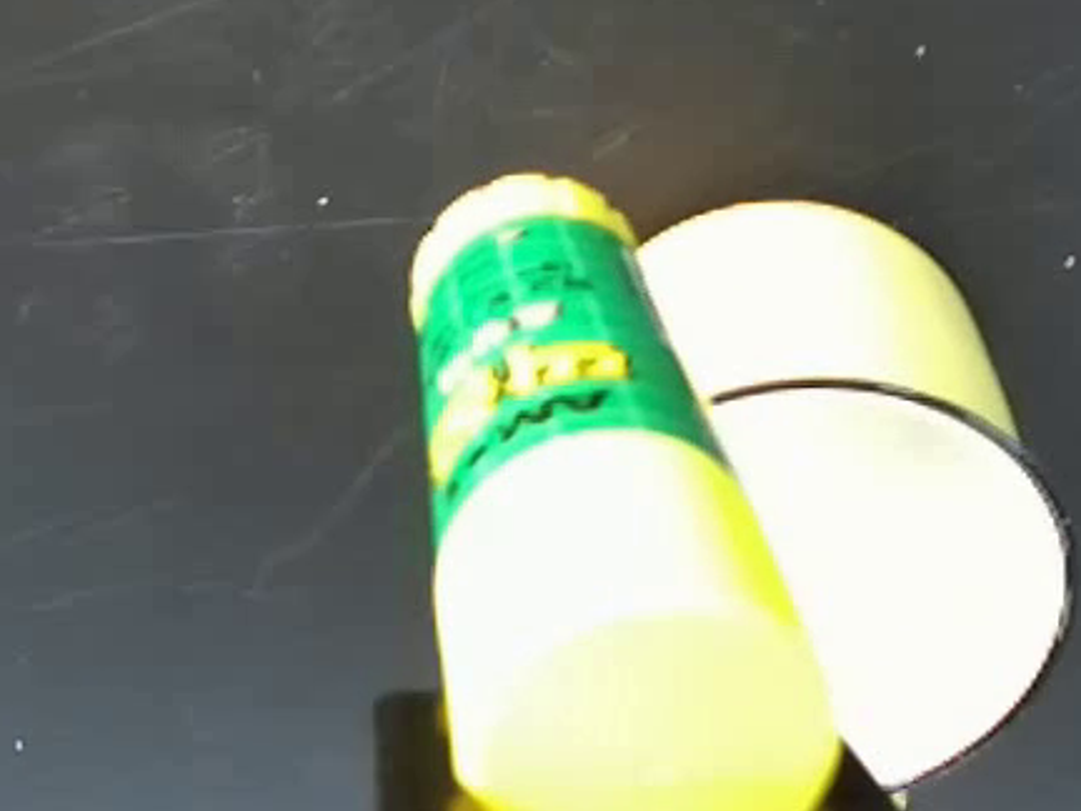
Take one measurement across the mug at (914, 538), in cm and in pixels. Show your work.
True size ≈ 11.1 cm
Endpoints: (771, 206), (997, 730)
Size in the image = √((997 − 771)² + (730 − 206)²) = 571 px
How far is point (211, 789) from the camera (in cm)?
50.0
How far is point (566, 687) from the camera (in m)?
0.144
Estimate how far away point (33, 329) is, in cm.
42.0
